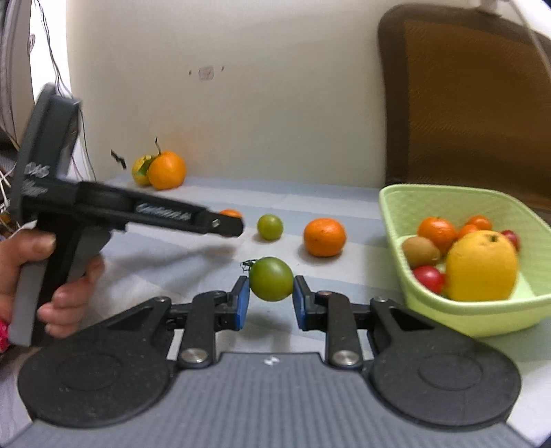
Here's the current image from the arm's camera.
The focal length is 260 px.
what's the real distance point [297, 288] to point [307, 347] About 7.5 cm.
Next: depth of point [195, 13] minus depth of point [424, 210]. My estimate is 12.5 cm.
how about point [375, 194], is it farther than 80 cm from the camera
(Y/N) N
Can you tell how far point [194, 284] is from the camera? The depth is 24.9 cm.
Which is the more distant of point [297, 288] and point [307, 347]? Point [307, 347] is more distant.
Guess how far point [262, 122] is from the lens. Around 42.7 cm.
